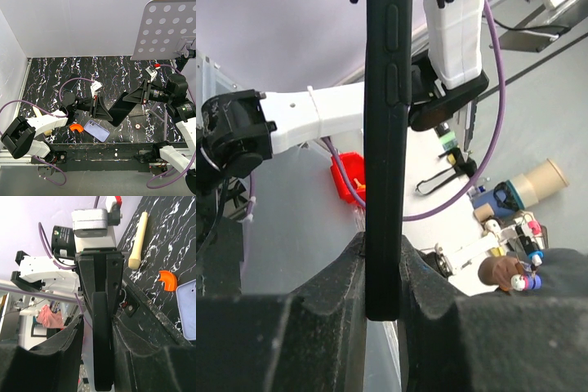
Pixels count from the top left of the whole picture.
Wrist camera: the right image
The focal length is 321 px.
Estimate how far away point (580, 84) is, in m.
2.543
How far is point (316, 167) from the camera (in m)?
0.804
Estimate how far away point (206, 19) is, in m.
0.546
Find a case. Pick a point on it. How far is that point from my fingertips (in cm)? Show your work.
Where the fingertips would meet: pixel (382, 237), depth: about 14.9 cm
Case: pixel (388, 162), depth: about 10.0 cm
Ahead = object depth - fingertip depth = 10.0 - 14.9 = -4.9 cm
Right of the fingertips: about 0.3 cm
Down from the fingertips: about -2.9 cm
Total distance = sqrt(ahead^2 + right^2 + down^2) = sqrt((-4.9)^2 + 0.3^2 + (-2.9)^2) = 5.7 cm
